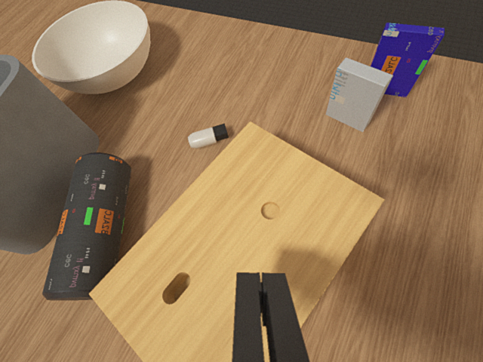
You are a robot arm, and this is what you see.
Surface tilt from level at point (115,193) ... 68°
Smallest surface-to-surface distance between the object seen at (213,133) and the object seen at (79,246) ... 68mm
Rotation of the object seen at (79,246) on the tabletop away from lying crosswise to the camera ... 87°
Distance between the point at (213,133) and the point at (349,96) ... 148mm
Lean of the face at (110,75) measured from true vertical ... 12°
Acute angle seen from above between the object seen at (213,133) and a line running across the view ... 15°
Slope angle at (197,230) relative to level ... 0°
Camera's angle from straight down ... 27°
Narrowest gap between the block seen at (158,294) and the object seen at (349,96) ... 90mm
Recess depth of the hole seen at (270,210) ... 5mm
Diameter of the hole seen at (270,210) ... 15mm
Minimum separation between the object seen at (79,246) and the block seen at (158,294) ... 6mm
